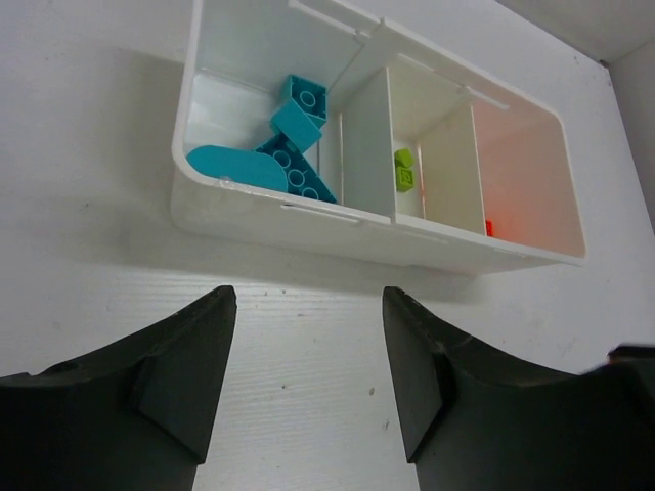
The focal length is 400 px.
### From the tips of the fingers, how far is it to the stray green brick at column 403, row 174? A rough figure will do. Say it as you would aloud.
twenty-two centimetres

